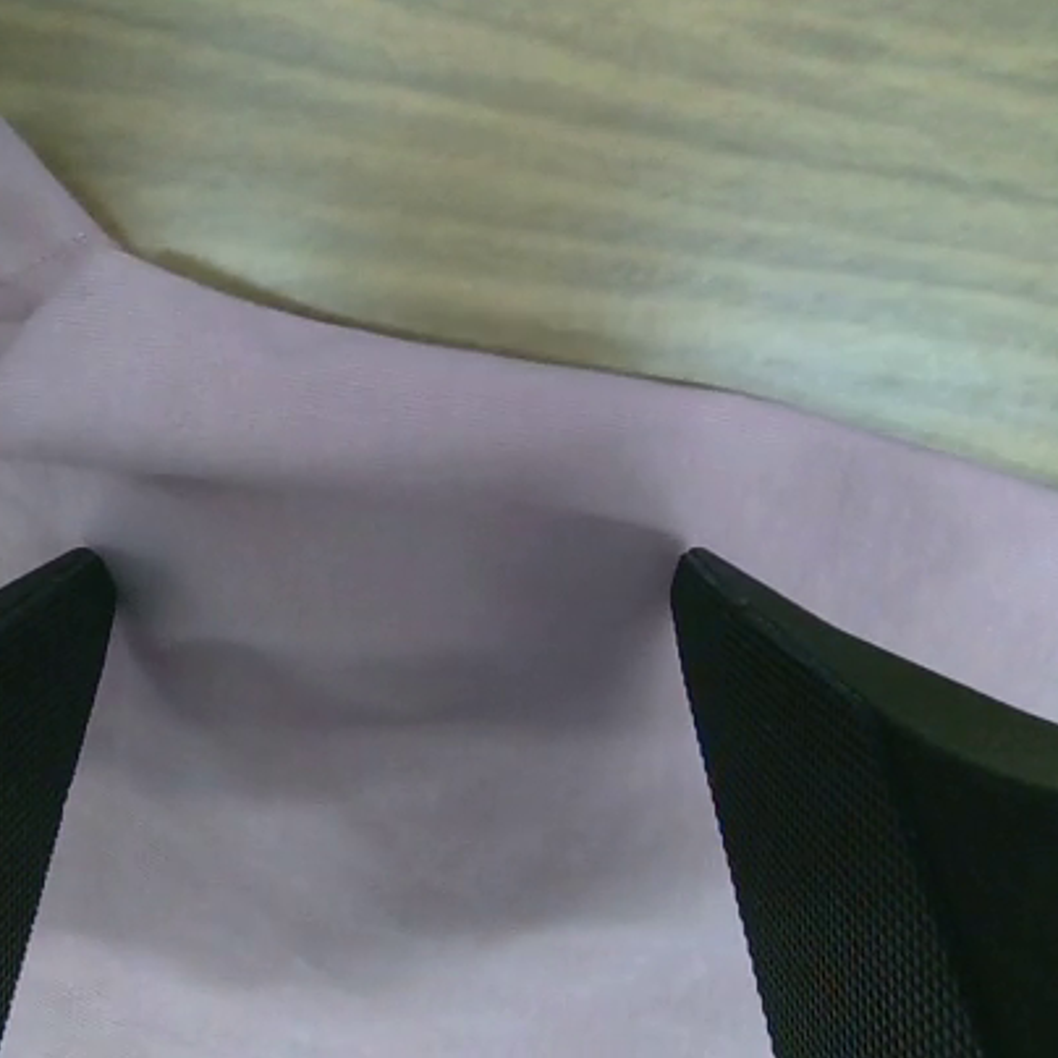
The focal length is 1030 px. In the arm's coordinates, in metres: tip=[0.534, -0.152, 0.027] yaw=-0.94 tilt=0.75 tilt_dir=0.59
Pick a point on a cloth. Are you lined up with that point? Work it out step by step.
Cloth: pixel (388, 813)
Where the gripper would land, going straight down: (384, 566)
Error right in the picture: about 0.001 m
Error up in the picture: about -0.040 m
Picture right, in the arm's axes = (cos(yaw), sin(yaw)) = (cos(-0.94), sin(-0.94)) = (0.590, -0.808)
Picture up, in the arm's axes = (-sin(yaw), cos(yaw)) = (0.808, 0.590)
Move = error right * picture right + error up * picture up = 0.001 * (0.590, -0.808) + (-0.040) * (0.808, 0.590) = (-0.032, -0.024) m
Goal = tip + move = (0.534, -0.152) + (-0.032, -0.024) = (0.502, -0.176) m
Length of the move = sqrt((-0.032)^2 + (-0.024)^2) = 0.040 m
Lined up (within 0.02 m)? 0.040 >= 0.02, so no
